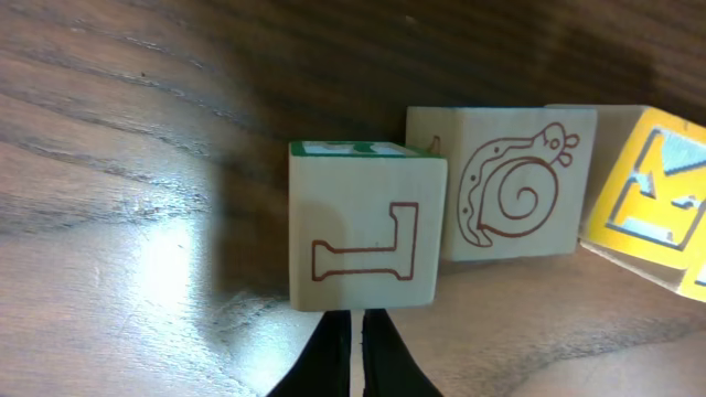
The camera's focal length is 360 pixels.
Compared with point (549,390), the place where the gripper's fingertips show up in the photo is higher.
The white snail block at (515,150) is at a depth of 2.7 inches.
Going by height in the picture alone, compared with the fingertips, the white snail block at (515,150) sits higher.
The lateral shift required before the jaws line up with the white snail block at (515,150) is 1.3 inches to the right.
